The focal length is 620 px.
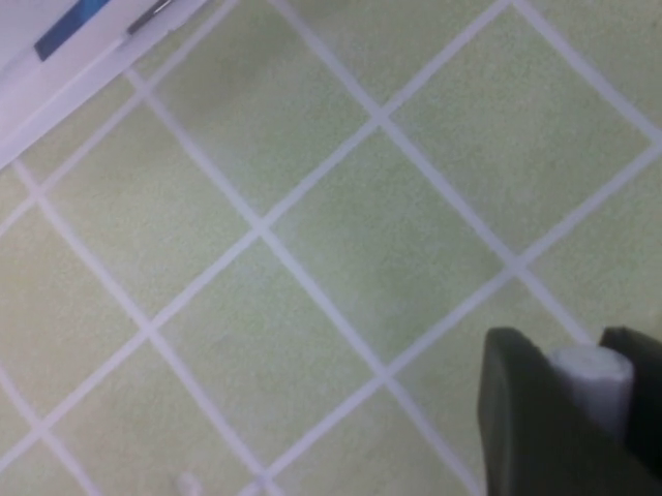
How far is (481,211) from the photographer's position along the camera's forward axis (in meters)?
0.151

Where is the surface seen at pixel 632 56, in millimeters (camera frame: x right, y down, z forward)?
(71, -46, 144)

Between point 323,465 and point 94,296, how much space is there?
3.02 inches

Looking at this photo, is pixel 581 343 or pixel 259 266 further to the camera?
pixel 259 266

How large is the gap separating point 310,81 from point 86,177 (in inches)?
2.66

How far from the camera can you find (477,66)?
15.2 centimetres

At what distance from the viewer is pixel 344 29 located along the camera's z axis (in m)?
0.159

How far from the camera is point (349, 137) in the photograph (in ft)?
0.519

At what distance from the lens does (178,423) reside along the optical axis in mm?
166

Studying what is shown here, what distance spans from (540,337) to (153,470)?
0.345 ft

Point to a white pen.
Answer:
(590, 368)

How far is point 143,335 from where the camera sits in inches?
6.66

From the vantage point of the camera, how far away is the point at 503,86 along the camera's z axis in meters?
0.150

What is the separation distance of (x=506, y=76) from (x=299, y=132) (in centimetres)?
5.2

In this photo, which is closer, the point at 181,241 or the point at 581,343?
the point at 581,343

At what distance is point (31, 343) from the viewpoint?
176mm

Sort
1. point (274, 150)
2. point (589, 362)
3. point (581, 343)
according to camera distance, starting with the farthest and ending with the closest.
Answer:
point (274, 150)
point (581, 343)
point (589, 362)

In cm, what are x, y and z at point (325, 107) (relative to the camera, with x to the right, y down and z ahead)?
(0.1, -3.8, 15.9)
